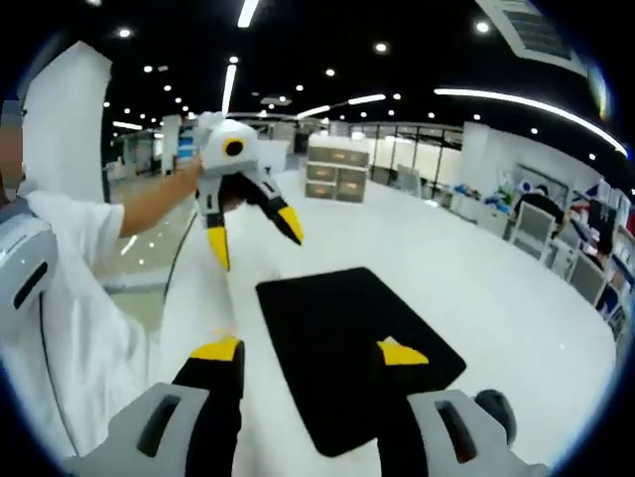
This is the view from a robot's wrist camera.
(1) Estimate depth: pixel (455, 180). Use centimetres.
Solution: Approximately 411.3 centimetres
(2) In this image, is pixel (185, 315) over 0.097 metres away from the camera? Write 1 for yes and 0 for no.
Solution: 1
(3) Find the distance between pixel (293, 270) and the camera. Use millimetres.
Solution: Approximately 351 millimetres
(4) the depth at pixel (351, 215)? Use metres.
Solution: Approximately 0.656 metres
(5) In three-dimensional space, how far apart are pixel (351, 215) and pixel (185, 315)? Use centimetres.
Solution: Approximately 55.1 centimetres
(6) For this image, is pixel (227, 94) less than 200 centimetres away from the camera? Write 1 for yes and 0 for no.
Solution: 0
